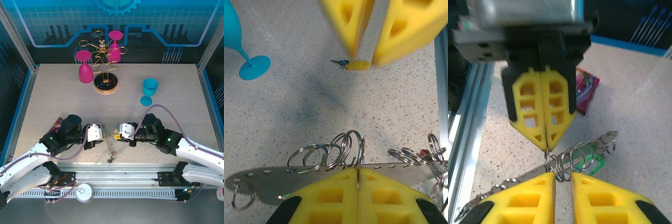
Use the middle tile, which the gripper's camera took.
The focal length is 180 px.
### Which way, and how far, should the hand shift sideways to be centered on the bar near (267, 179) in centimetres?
5.0 to the left

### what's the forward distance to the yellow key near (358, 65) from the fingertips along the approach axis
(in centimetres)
28.6

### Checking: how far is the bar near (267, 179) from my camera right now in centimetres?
10.0

